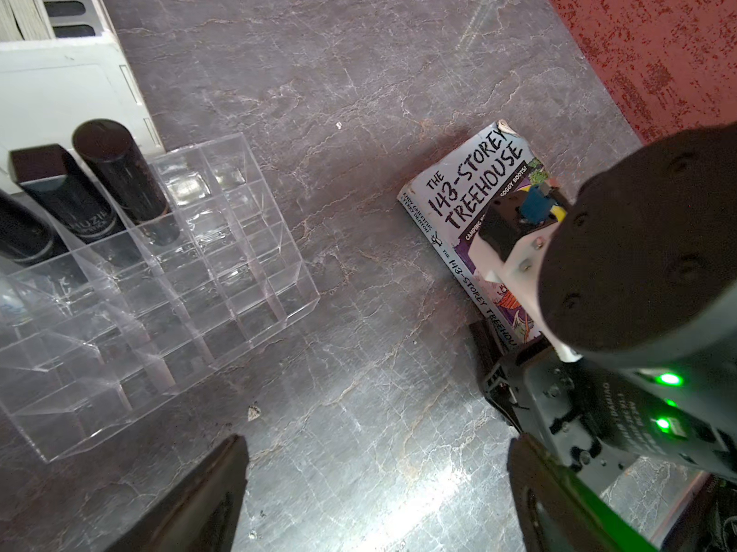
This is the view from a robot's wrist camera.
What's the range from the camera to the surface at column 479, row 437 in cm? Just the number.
24.3
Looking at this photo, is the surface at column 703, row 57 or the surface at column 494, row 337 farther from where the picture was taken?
surface at column 703, row 57
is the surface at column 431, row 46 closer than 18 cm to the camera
no
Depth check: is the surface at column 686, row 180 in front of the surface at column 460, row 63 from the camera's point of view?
yes
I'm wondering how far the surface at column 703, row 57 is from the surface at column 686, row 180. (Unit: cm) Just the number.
58.7
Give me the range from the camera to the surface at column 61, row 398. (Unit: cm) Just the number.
18.1
